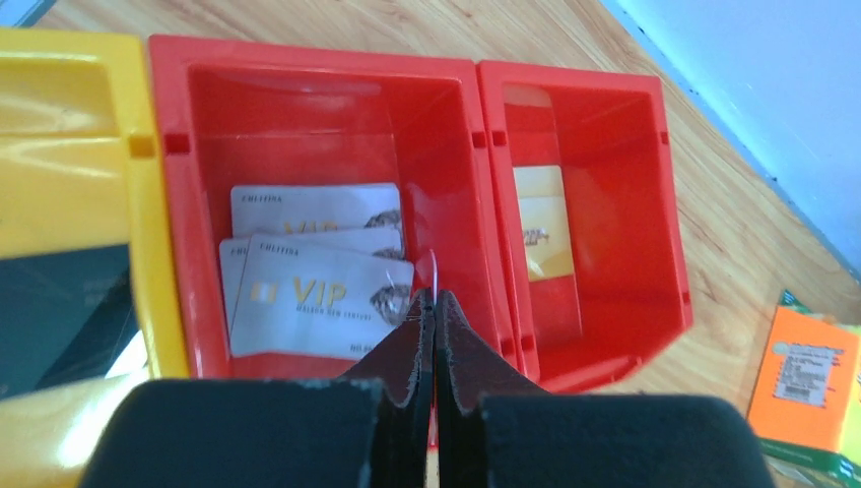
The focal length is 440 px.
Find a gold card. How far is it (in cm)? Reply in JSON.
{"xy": [542, 212], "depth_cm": 29.2}
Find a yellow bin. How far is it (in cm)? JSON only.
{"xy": [81, 178], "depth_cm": 18.4}
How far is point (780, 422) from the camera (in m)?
0.365
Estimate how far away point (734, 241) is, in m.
0.395
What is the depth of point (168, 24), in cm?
20.7
